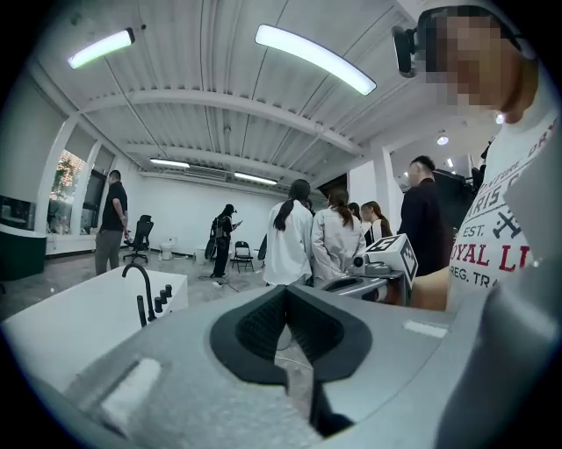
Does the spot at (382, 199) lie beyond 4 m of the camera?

No

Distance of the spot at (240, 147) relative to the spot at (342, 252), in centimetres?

299.7 cm

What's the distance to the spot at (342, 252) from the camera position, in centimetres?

94.1 cm

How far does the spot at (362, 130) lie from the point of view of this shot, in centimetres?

177.3 cm

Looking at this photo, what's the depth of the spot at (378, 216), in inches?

46.0 in

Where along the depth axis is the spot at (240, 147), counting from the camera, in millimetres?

2752 mm

